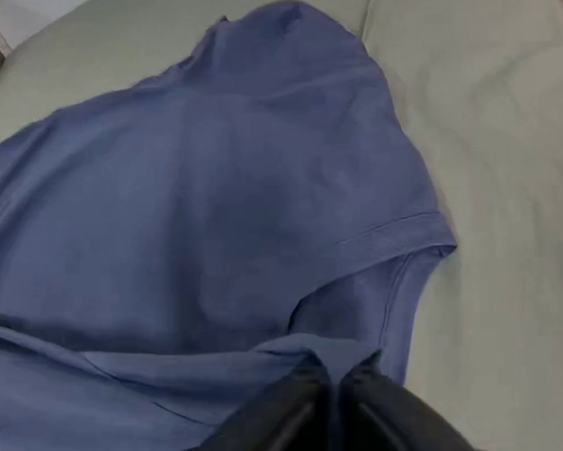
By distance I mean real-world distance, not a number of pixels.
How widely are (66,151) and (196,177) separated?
6.36 inches

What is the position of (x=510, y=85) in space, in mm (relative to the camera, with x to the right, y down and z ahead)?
(192, -123, 208)

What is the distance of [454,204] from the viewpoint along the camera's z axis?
0.567 feet

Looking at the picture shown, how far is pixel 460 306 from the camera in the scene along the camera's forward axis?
147mm

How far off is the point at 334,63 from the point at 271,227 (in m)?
0.15

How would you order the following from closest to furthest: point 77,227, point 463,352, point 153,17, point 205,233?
point 463,352
point 205,233
point 77,227
point 153,17

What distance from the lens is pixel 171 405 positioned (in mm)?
148

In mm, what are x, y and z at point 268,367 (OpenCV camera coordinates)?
(-8, 66, 141)

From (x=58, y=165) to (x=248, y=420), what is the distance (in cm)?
29.5

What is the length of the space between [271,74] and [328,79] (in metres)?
0.05

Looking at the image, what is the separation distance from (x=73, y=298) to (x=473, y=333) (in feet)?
0.81

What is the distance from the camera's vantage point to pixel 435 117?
0.21 metres

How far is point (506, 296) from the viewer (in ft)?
0.47

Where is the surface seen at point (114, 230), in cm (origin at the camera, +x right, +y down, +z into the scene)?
(-11.8, 0.4, 20.8)

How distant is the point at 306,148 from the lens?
0.20 metres

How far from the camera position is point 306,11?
275 millimetres

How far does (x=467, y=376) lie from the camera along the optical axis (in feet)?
0.43

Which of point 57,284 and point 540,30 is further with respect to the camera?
point 540,30

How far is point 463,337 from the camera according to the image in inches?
5.48

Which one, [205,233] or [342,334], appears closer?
[342,334]

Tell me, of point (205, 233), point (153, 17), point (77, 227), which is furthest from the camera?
point (153, 17)

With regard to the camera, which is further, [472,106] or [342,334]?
[472,106]

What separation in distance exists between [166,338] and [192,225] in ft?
0.23
